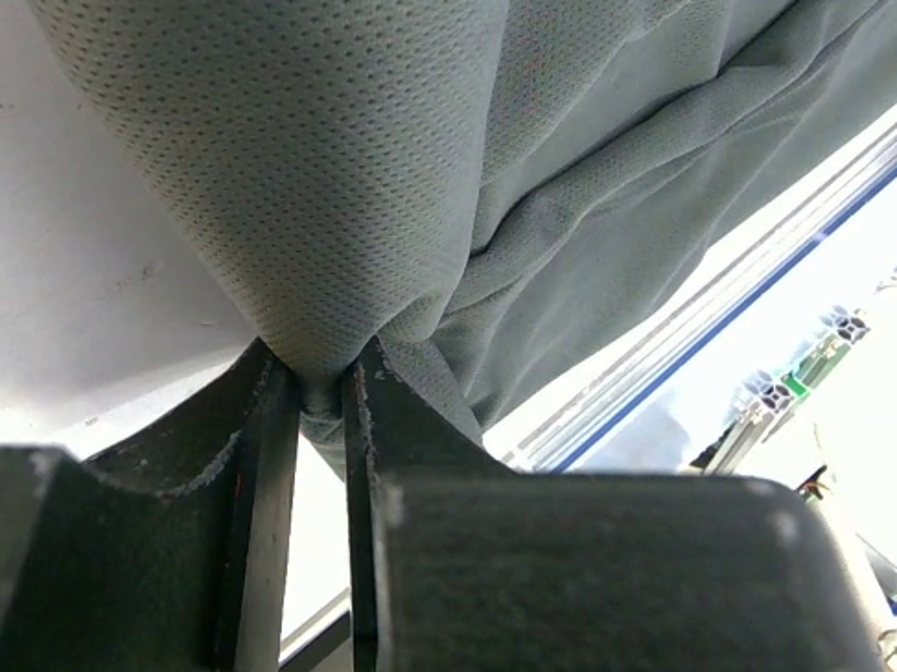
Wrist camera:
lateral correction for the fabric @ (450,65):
right
